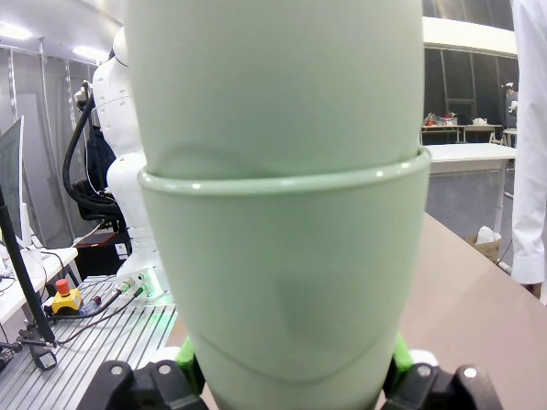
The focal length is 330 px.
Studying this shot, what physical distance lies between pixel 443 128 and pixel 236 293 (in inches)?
258.79

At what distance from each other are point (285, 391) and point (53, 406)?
26.43 inches

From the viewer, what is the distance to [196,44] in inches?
2.00

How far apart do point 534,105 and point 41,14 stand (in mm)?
3922

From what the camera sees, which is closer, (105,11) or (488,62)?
(105,11)

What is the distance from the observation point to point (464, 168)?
1787 mm

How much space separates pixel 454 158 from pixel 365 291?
2.04 metres

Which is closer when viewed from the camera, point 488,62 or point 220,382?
point 220,382

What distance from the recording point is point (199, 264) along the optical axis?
6.6 cm

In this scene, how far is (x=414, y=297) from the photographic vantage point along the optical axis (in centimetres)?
49.5

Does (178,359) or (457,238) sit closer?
(178,359)

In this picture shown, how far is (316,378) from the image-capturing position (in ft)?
0.24

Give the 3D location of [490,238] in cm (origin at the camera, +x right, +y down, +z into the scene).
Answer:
(157.3, 22.8, 204.6)

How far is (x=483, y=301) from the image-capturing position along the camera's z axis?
441mm

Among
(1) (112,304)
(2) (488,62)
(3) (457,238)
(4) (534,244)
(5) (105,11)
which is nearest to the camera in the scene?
(4) (534,244)

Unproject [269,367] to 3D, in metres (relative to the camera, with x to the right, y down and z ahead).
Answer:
(-0.001, 0.039, 0.074)

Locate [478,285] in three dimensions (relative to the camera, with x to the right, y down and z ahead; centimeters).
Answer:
(35.3, 13.7, 48.5)

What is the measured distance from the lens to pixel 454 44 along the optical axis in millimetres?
5333

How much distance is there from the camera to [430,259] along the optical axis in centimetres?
61.1

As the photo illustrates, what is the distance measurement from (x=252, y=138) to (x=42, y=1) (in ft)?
12.07

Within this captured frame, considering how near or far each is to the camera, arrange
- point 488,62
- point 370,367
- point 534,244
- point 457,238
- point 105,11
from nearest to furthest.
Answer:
point 370,367 < point 534,244 < point 457,238 < point 105,11 < point 488,62

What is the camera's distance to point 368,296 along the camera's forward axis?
6.8cm

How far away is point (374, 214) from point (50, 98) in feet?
15.53
